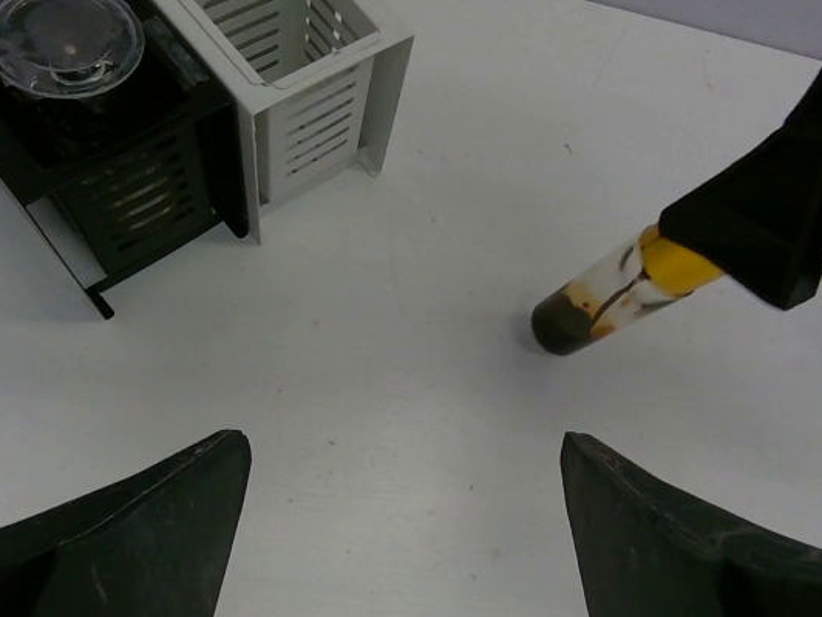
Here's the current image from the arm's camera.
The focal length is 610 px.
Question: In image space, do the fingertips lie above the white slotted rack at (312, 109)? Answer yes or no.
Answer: no

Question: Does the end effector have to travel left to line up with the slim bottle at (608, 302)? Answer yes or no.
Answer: no

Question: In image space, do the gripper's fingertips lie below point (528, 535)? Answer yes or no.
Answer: no

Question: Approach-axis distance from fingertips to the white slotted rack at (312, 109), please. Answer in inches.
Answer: 9.9 inches

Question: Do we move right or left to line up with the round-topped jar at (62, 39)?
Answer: left

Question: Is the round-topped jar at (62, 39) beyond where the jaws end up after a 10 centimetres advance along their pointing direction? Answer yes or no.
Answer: yes

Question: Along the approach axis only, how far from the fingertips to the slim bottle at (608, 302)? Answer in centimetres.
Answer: 17.7 centimetres

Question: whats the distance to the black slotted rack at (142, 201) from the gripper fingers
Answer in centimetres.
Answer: 24.9 centimetres

